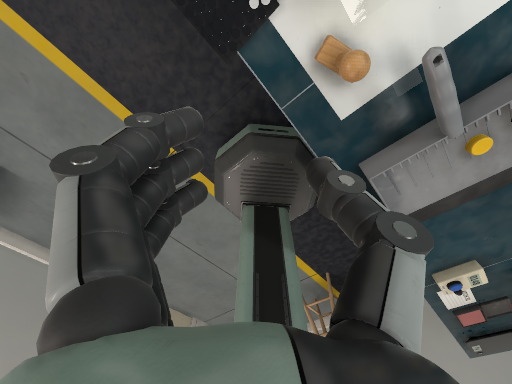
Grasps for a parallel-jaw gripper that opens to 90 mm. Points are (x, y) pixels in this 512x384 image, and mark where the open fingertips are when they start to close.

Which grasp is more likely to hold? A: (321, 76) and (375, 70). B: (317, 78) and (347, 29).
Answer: A

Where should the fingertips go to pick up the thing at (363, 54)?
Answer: [[336, 87], [363, 37]]

